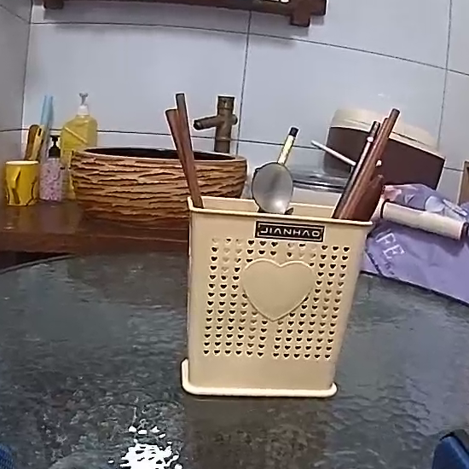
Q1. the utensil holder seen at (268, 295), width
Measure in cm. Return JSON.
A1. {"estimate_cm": 13.3}

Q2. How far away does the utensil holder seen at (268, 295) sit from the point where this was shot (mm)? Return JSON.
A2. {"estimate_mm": 410}

